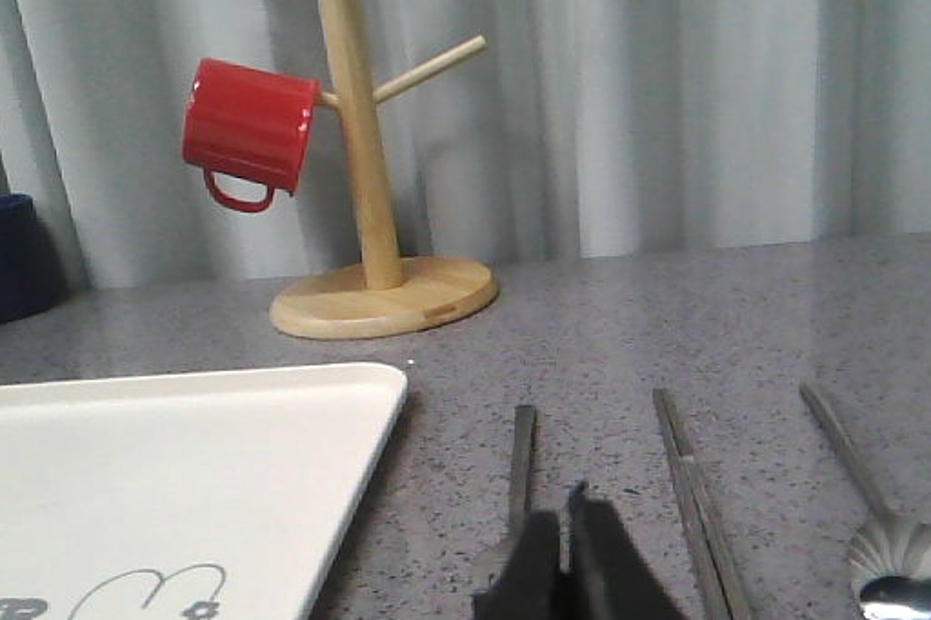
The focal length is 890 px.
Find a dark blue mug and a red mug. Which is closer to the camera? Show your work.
Dark blue mug: pixel (20, 271), depth ≈ 63.8 cm
Red mug: pixel (246, 117), depth ≈ 52.7 cm
Depths: 52.7 < 63.8
Answer: red mug
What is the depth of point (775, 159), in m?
0.65
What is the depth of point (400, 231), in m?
0.69
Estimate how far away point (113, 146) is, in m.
0.68
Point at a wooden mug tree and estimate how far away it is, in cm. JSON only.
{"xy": [384, 295], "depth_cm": 58.2}
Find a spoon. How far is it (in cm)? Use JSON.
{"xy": [913, 580], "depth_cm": 27.7}
